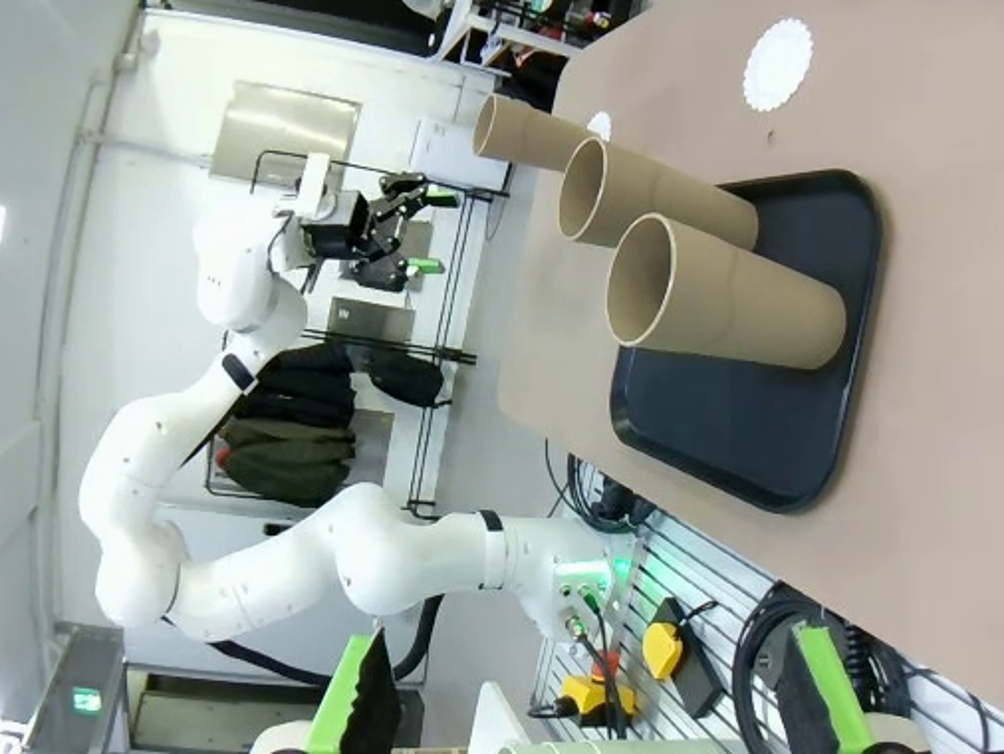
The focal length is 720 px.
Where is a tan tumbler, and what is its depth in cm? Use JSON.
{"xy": [691, 294], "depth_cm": 41.7}
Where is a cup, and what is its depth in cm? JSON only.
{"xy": [514, 131], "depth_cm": 84.6}
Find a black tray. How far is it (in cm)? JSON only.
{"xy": [753, 429], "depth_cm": 57.4}
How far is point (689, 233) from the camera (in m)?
0.42
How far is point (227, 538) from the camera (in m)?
3.94
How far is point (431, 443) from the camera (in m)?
4.38
